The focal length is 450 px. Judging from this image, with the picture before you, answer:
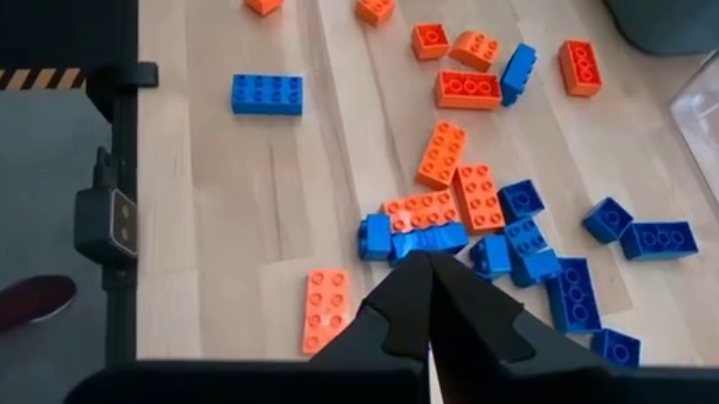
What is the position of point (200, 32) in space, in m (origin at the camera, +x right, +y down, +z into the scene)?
(-0.160, -0.171, 0.464)

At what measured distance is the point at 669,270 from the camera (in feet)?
1.39

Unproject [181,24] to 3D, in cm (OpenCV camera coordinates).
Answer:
(-17.9, -18.0, 46.4)

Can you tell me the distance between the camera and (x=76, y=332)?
1088 mm

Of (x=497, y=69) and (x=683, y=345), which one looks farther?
(x=497, y=69)

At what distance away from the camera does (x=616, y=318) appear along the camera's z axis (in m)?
0.40

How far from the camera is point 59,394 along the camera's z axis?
1.04 meters

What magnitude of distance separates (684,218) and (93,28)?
1.57 metres

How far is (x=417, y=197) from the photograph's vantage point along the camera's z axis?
399 mm

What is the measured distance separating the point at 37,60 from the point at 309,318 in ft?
4.62

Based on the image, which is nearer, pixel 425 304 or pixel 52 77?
pixel 425 304

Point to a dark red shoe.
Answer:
(16, 309)

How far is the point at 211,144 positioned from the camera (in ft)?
1.37

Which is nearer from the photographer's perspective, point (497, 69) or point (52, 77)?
point (497, 69)

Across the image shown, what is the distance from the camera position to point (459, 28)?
512mm

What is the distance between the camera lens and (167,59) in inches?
17.56

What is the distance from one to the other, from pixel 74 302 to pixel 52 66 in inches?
27.20

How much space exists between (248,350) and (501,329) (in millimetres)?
321
